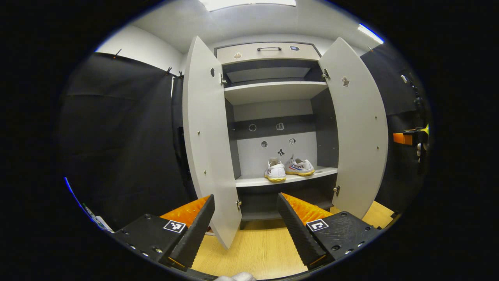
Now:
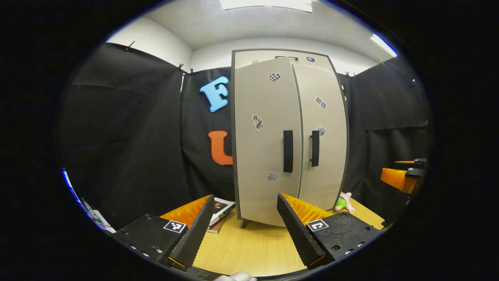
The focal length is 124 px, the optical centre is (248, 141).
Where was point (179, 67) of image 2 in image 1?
[168, 71]
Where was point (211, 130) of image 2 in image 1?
hidden
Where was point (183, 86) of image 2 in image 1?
[173, 89]
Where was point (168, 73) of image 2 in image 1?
[157, 78]
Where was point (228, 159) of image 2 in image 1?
hidden
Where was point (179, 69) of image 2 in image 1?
[167, 73]
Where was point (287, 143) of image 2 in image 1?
moved
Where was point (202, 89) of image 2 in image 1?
hidden
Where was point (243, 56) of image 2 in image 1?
[226, 52]
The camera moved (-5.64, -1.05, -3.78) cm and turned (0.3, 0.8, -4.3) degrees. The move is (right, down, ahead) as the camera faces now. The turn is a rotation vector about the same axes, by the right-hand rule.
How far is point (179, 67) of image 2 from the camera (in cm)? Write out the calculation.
Same point in image 1: (168, 71)
Lens distortion: too large to triangulate
Depth ≈ 82.3 cm
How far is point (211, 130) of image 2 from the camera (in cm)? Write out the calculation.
Same point in image 1: hidden, so can't triangulate
Depth ≈ 96.5 cm
